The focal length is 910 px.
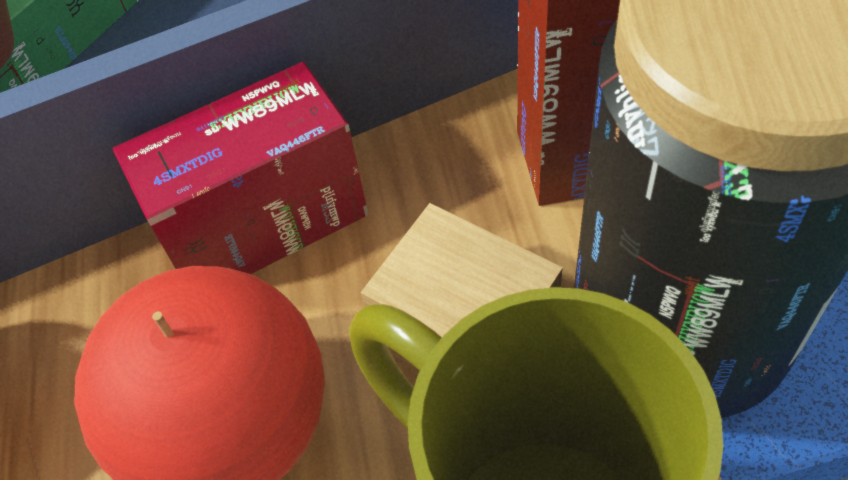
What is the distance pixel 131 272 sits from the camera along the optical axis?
344 mm

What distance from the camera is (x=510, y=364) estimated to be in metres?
0.239

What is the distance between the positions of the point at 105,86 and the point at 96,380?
0.103 meters

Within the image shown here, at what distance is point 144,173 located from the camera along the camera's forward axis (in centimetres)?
29.9

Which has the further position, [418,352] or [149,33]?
[149,33]

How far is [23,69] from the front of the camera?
385mm

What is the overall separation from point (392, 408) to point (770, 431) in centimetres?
12.2

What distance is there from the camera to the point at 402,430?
30.0cm

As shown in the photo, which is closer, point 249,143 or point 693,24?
point 693,24

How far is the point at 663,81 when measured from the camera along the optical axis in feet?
0.614

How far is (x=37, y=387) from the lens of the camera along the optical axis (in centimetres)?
32.0

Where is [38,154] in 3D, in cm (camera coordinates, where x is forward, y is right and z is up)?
(30.8, -13.0, 2.9)

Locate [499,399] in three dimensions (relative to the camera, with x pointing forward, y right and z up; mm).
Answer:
(254, 21, -44)

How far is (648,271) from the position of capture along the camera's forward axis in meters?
0.231

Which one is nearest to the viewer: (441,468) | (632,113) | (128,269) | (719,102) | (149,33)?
(719,102)

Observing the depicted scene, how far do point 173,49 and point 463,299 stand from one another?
0.127 m

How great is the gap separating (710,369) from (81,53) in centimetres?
30.4
